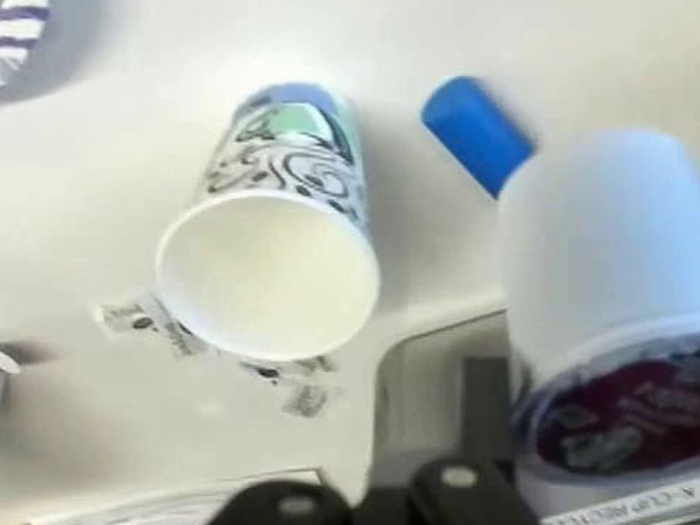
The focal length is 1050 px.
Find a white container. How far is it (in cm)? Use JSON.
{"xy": [666, 375], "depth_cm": 14.8}
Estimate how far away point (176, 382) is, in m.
0.616
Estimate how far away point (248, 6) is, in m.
0.457
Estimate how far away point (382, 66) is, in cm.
47.8
